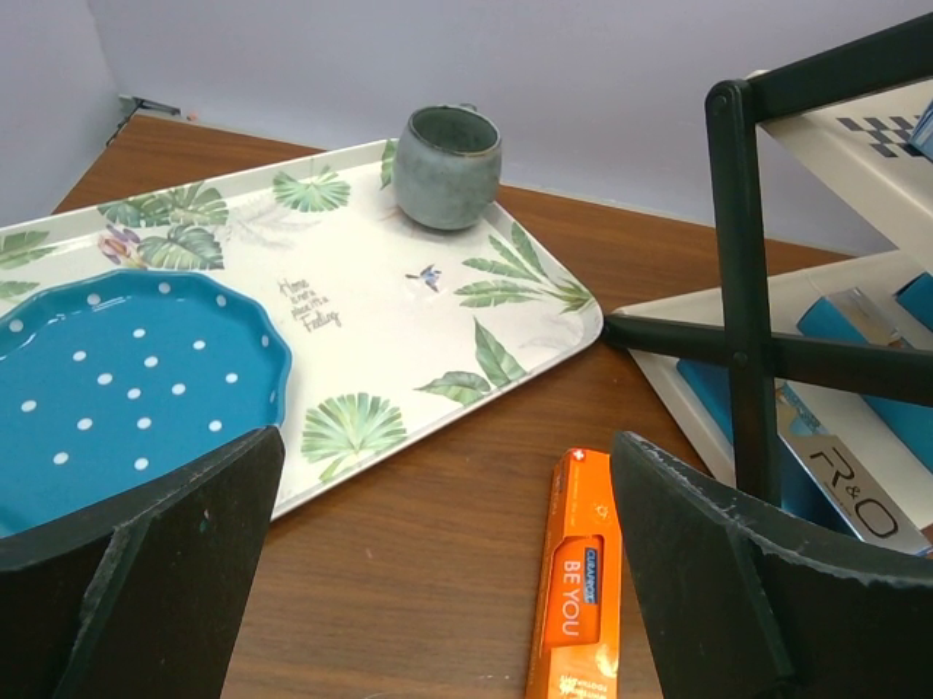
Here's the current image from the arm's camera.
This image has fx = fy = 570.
Distance the end effector must still advance to come level with the grey cup seen at (448, 165) (millimeters)? Leave out the unit.
Answer: 339
My fingers vs the blue dotted plate seen at (131, 393): how far apart, left to right (millimeters)? Leave out the unit. Count left as positive.
Answer: 207
Check whether the leaf-patterned white tray seen at (363, 290) lies right of the TCP.
Answer: No.
find the forward offset of the leaf-patterned white tray seen at (363, 290) from the fingertips along the tool axis
Answer in millimeters. Leave out the unit.
Answer: 265
Align with the orange carton seen at (580, 591): left or right?
Answer: right
How far in the gripper's pointing direction does the orange carton seen at (580, 591) lie beyond the fingertips (millimeters)? Leave out the unit.
Answer: 33
